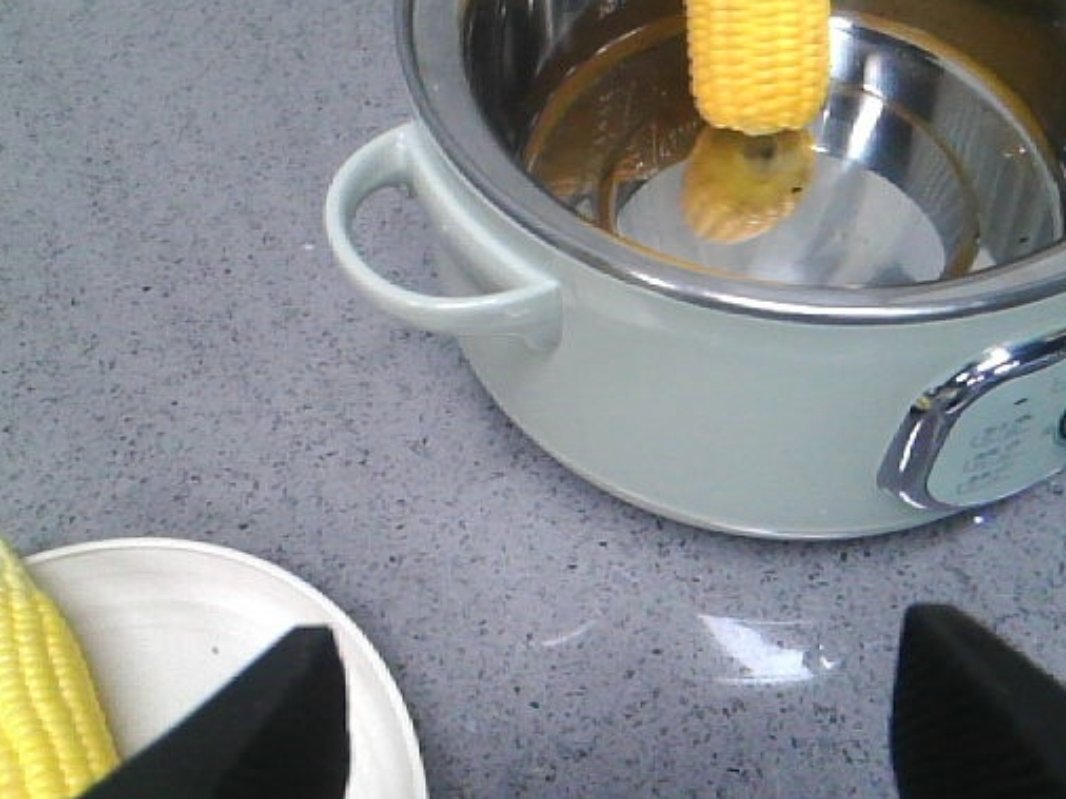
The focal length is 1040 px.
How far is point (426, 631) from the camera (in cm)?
34.3
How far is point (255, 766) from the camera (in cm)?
8.6
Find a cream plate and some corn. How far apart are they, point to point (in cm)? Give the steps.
Cream plate: at (171, 614), depth ≈ 33.1 cm
Corn: at (757, 13), depth ≈ 28.2 cm
Gap in the image plane ≈ 24.7 cm
Depth gap = 33.1 − 28.2 = 4.9 cm
Total distance = √(gap in the image plane² + depth gap²) = √(24.7² + 4.9²) = 25.2 cm
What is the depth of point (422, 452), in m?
0.378
